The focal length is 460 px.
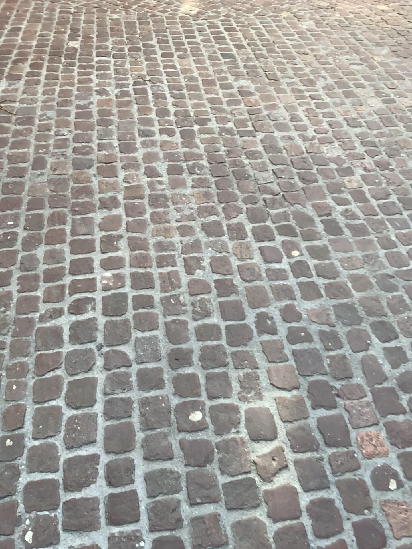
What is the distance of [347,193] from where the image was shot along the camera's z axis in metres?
2.19

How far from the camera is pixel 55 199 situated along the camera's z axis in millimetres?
2012

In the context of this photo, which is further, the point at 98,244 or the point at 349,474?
the point at 98,244

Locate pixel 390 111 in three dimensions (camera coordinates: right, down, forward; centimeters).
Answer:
(110, -97, 275)

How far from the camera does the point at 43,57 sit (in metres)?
2.91

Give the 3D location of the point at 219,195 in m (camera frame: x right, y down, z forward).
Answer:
(0.06, -0.36, 2.12)

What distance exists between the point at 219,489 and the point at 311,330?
641mm

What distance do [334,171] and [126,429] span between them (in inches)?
63.4

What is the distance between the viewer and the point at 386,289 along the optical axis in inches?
71.1

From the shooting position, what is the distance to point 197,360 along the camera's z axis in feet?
5.07

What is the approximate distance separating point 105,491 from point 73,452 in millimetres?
150

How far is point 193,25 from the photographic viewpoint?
3.49m

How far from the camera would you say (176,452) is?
4.38 feet

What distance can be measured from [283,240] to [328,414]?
78 cm

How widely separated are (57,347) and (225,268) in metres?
0.69

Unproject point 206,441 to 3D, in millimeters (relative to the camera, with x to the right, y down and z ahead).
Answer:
(-3, 501, 1360)

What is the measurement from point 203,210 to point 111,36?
1937 mm

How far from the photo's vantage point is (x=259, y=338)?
161 centimetres

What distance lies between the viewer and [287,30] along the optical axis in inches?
140

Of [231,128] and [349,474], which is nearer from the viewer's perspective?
[349,474]

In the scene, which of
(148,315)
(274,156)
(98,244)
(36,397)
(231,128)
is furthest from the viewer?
(231,128)

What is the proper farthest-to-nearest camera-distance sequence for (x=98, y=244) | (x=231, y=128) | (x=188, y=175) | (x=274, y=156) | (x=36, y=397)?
(x=231, y=128) → (x=274, y=156) → (x=188, y=175) → (x=98, y=244) → (x=36, y=397)

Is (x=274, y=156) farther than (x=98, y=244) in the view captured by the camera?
Yes
